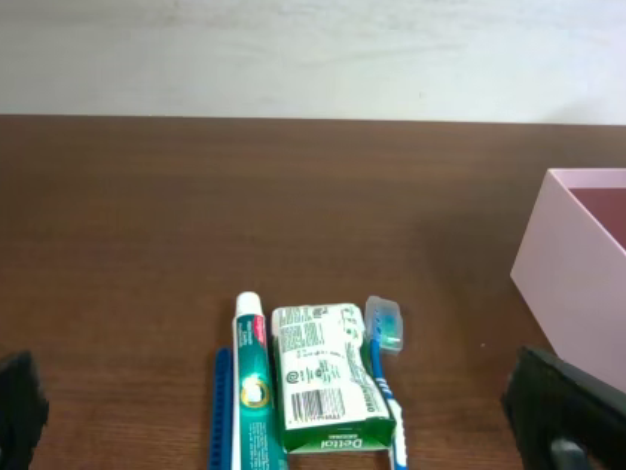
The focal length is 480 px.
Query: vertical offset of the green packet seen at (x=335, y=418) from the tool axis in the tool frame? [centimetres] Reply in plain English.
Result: The gripper's vertical error to the green packet seen at (x=335, y=418), expressed in its own frame, is 12.4 cm down.
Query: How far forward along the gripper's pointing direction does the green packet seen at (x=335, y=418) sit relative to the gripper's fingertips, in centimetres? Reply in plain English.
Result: Projected onto the approach axis, the distance from the fingertips to the green packet seen at (x=335, y=418) comes to 9.3 cm.
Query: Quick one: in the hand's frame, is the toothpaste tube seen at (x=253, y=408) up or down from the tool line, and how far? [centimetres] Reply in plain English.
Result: The up/down offset of the toothpaste tube seen at (x=253, y=408) from the tool axis, in the end effector's frame, is 13.6 cm down.
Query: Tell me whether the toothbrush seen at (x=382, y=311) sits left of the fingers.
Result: nope
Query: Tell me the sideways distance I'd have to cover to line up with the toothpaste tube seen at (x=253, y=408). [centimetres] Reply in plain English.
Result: The left/right displacement of the toothpaste tube seen at (x=253, y=408) relative to the tool tip is 1.3 cm left.
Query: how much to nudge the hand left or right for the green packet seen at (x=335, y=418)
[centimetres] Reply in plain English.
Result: The side-to-side move that centers the gripper on the green packet seen at (x=335, y=418) is 2.8 cm right.
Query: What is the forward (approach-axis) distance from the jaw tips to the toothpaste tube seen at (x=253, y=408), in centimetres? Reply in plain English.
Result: In the pointing direction, the distance still to close between the jaws and the toothpaste tube seen at (x=253, y=408) is 11.0 cm.
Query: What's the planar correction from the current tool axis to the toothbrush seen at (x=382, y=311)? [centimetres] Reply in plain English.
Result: To center the toothbrush seen at (x=382, y=311) on the tool axis, the gripper moves 6.9 cm right and 13.3 cm down.
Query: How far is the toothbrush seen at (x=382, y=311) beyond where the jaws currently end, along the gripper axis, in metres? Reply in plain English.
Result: The toothbrush seen at (x=382, y=311) lies ahead of the gripper tips, along the gripper axis, by 0.186 m.
